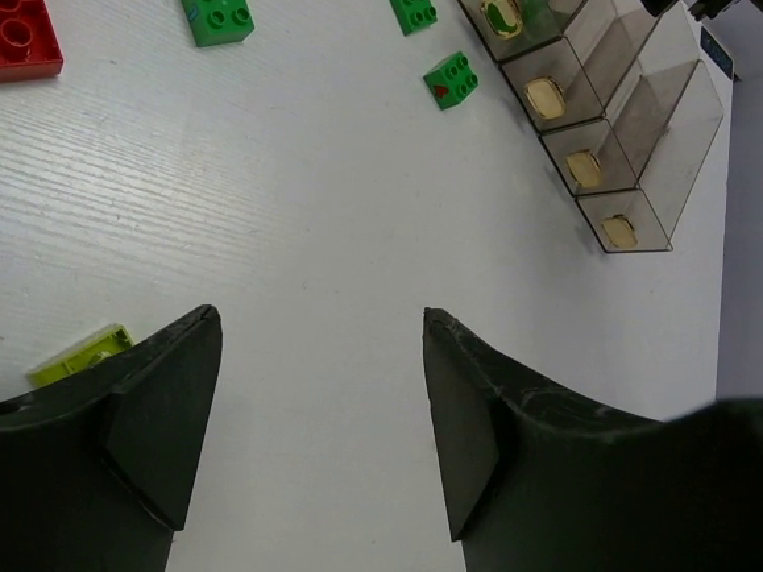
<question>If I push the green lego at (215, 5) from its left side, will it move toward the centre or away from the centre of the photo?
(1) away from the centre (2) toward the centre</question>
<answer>(2) toward the centre</answer>
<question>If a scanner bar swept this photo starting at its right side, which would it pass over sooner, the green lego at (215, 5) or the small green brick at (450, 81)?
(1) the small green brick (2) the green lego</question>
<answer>(1) the small green brick</answer>
